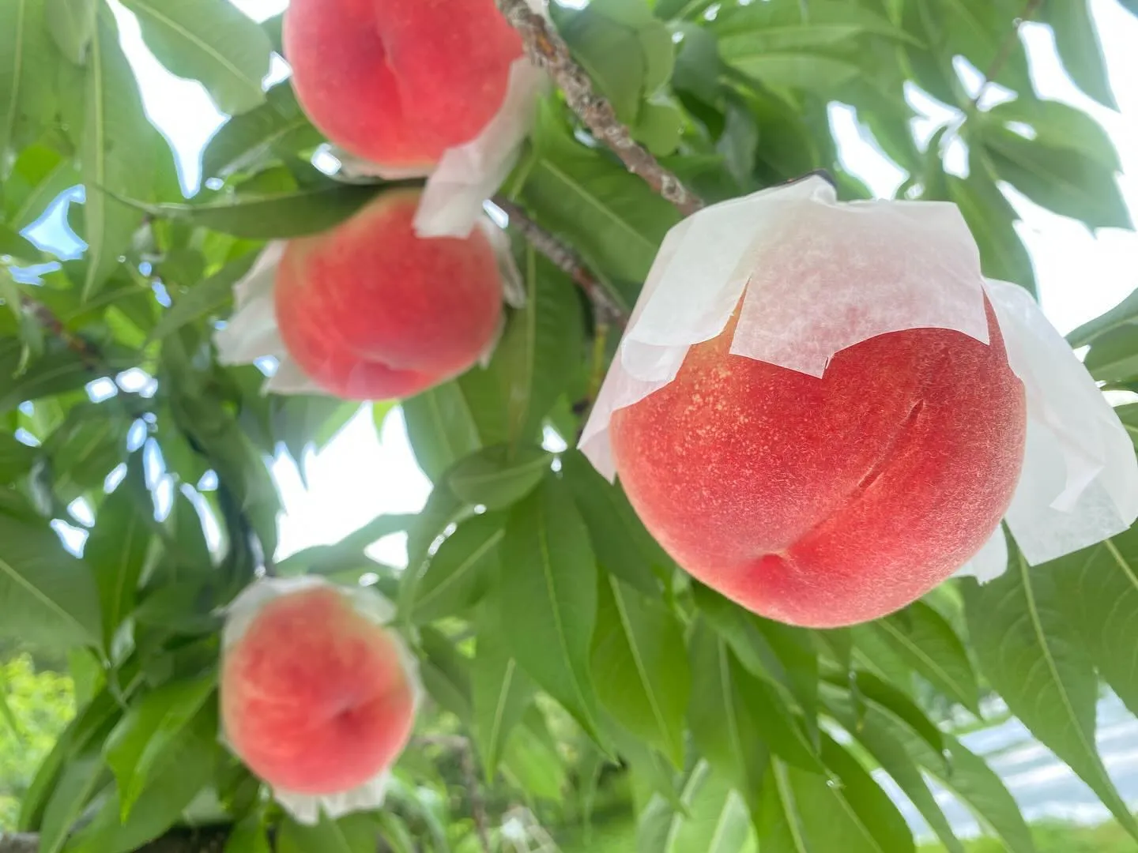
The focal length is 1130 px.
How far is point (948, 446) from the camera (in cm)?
26.9
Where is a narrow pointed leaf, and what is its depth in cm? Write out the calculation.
Pixel: (111, 152)
Edges: (89, 298), (109, 9)
Size in pixels = √((109 - 89)² + (298 - 9)²) = 290 px
Actual size ≈ 10.1 cm
Depth = focal length · actual size / size in pixels = 1130 · 10.1 / 290 = 39.4 cm
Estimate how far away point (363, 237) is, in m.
0.409
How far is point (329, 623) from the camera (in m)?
0.517
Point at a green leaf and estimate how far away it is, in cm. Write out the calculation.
Pixel: (552, 599)
Edges: (536, 491), (597, 742)
Size in pixels = √((597 - 536)² + (742 - 491)²) = 258 px
Actual size ≈ 8.3 cm
Depth = focal length · actual size / size in pixels = 1130 · 8.3 / 258 = 36.4 cm
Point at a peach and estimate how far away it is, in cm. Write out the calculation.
Pixel: (829, 469)
Edges: (631, 496), (1023, 445)
Size in pixels = √((1023 - 631)² + (496 - 445)²) = 395 px
Actual size ≈ 9.5 cm
Depth = focal length · actual size / size in pixels = 1130 · 9.5 / 395 = 27.2 cm
